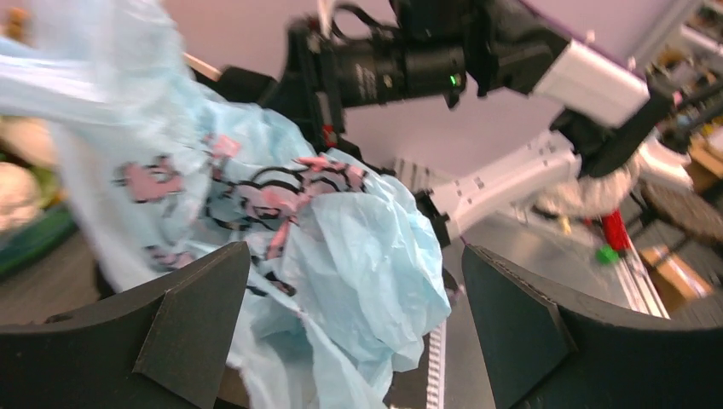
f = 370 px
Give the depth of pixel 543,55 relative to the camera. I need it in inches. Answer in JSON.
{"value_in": 11.9}

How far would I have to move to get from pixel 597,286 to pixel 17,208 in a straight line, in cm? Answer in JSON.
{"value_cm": 91.2}

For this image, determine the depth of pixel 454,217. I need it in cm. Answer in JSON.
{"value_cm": 47.8}

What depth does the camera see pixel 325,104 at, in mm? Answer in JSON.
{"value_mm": 306}

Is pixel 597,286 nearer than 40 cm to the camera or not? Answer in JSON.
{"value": false}

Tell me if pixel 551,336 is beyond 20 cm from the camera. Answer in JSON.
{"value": false}

